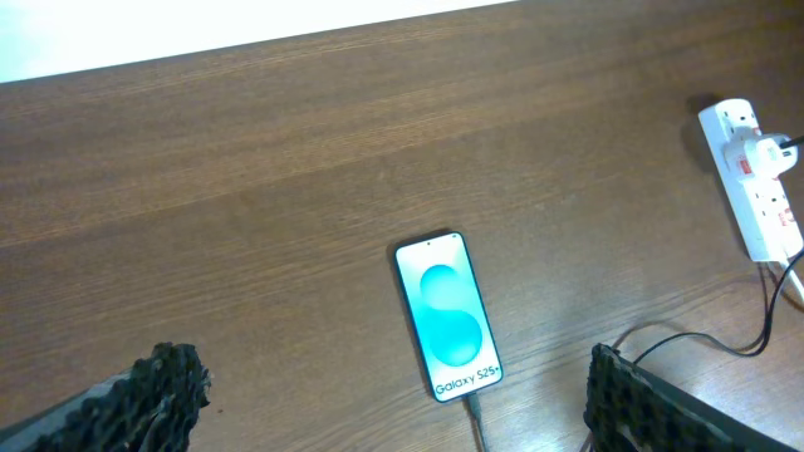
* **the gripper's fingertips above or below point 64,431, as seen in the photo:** Above.
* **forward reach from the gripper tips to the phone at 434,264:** 28.6 cm.
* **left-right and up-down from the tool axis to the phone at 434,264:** 3.2 cm to the right / 14.5 cm down.
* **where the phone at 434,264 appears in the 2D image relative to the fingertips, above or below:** Above.
